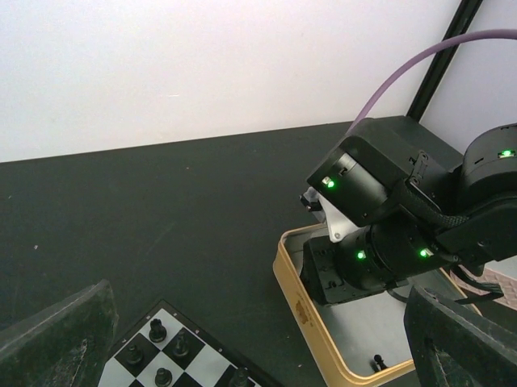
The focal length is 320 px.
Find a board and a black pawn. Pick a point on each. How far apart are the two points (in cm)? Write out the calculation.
Board: at (208, 366), depth ≈ 30.9 cm
Black pawn: at (158, 332), depth ≈ 31.8 cm
Offset in the image plane ≈ 6.0 cm
Depth offset = 31.8 − 30.9 = 0.9 cm
Straight-line distance = √(offset in the image plane² + depth offset²) = √(6.0² + 0.9²) = 6.1 cm
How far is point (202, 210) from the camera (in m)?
0.484
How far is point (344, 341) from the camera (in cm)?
35.8
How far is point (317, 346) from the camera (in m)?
0.331
